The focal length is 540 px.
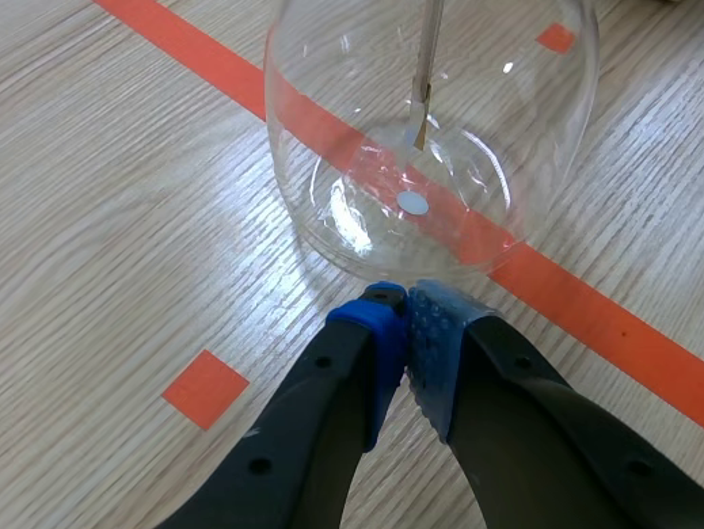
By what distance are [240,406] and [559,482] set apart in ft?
0.350

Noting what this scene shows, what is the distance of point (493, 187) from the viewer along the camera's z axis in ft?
0.662

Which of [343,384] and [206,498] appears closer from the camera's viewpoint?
[206,498]

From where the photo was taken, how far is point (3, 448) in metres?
0.163

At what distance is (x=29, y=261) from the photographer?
0.639ft

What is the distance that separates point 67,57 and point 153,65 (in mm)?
42

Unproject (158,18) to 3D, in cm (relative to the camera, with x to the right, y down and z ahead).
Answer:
(-9.1, -11.6, 25.7)

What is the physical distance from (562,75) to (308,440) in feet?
0.676

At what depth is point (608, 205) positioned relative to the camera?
19.7cm

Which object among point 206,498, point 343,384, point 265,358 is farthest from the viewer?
point 265,358

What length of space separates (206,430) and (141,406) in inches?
0.91

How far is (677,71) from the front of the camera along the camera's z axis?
0.228m

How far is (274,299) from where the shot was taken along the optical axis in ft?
0.601

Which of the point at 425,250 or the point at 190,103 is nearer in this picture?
the point at 425,250

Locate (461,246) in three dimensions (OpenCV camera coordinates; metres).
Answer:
(0.039, -0.006, 0.190)

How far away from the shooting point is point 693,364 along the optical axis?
0.166 meters

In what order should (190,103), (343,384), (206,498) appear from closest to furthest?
1. (206,498)
2. (343,384)
3. (190,103)

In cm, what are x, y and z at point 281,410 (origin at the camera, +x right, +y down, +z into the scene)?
(-1.2, 2.5, 9.2)

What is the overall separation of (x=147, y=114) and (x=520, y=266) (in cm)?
16.3

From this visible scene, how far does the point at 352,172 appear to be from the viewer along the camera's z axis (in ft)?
0.679

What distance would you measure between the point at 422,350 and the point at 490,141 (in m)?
0.109

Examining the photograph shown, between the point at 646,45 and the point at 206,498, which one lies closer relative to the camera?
the point at 206,498

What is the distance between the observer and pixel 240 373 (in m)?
0.171
